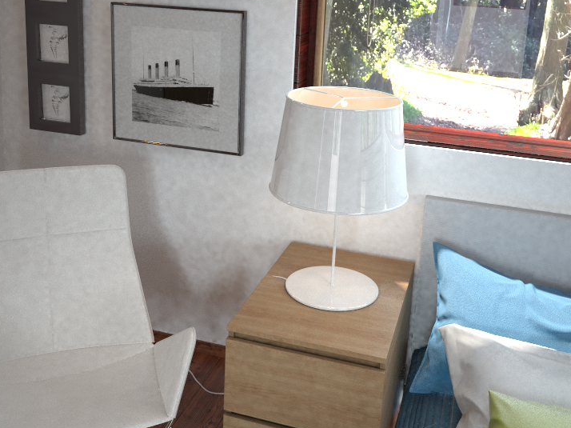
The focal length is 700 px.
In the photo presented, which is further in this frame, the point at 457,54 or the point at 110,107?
the point at 110,107

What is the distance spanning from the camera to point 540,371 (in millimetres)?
1821

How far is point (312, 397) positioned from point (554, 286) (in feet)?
2.85

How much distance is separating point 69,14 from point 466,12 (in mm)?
1385

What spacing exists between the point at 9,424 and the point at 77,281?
19.9 inches

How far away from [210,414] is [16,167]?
1213mm

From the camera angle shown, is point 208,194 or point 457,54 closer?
point 457,54

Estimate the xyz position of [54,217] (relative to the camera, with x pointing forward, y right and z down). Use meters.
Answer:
(2.22, -0.73, 0.01)

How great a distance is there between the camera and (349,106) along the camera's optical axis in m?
2.14

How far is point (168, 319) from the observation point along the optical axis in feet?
9.09

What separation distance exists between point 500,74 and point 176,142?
3.72 ft

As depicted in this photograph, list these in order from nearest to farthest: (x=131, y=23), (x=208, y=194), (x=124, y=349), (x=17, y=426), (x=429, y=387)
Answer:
(x=17, y=426) → (x=429, y=387) → (x=124, y=349) → (x=131, y=23) → (x=208, y=194)

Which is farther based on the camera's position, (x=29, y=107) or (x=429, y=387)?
(x=29, y=107)

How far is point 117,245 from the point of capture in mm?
2298

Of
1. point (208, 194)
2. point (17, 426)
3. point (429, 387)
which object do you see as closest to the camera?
point (17, 426)

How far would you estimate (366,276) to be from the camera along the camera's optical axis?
88.1 inches

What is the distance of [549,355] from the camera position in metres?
1.88

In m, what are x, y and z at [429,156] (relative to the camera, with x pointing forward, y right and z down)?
(2.26, 0.46, -0.19)

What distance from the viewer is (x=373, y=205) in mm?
1881

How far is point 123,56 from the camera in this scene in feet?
7.95

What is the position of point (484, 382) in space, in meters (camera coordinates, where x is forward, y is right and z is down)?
(1.86, 0.50, 0.42)

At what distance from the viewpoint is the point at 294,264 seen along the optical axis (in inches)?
90.9

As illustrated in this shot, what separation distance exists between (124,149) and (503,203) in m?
1.35
